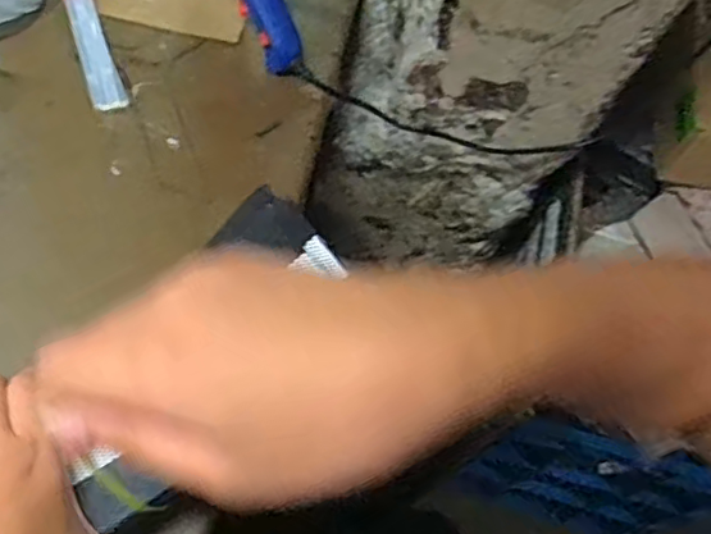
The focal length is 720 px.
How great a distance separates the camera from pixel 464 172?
2.280 feet

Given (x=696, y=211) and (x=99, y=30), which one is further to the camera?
(x=696, y=211)

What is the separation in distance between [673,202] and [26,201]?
23.21 inches

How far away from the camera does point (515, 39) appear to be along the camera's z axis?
56.5cm

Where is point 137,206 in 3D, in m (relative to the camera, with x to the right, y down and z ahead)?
(-0.147, -0.040, 0.461)

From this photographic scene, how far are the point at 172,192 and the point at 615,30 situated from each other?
1.057ft

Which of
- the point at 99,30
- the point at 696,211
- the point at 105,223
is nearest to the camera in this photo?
the point at 105,223

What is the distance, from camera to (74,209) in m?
0.450

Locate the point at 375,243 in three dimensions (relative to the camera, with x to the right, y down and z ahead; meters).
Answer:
(0.013, -0.024, 0.818)

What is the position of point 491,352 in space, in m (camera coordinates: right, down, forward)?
(0.034, 0.024, 0.205)

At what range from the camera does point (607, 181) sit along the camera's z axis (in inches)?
31.51

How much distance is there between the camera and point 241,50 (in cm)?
55.0

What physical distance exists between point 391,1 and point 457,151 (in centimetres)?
13.9

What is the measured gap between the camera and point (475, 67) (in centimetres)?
59.1

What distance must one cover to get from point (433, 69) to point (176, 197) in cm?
24.1

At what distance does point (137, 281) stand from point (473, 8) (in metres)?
0.311

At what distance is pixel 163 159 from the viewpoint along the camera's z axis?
48.7 cm

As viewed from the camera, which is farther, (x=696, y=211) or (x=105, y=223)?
(x=696, y=211)

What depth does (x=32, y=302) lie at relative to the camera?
0.413m

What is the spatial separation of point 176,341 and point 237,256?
0.152 feet

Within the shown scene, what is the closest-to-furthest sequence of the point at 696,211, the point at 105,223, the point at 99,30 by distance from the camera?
1. the point at 105,223
2. the point at 99,30
3. the point at 696,211

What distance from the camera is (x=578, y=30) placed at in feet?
1.816

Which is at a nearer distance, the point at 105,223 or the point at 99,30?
the point at 105,223
